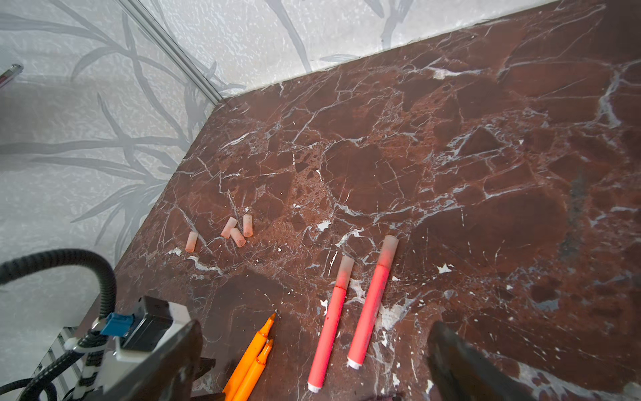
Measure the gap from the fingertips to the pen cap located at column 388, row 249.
18.8 cm.
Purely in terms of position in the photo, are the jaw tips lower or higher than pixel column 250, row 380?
Higher.
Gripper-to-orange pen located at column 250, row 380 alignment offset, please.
Left 7.0 cm, then down 20.5 cm.
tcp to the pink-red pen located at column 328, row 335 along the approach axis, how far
9.7 cm.
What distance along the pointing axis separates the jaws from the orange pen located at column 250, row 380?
8.7 cm.
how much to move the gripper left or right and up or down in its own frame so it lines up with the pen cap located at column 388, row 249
Right 9.0 cm, then down 7.5 cm.
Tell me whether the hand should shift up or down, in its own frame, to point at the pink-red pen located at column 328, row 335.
Down.
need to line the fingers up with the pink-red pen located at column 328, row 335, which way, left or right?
Right.
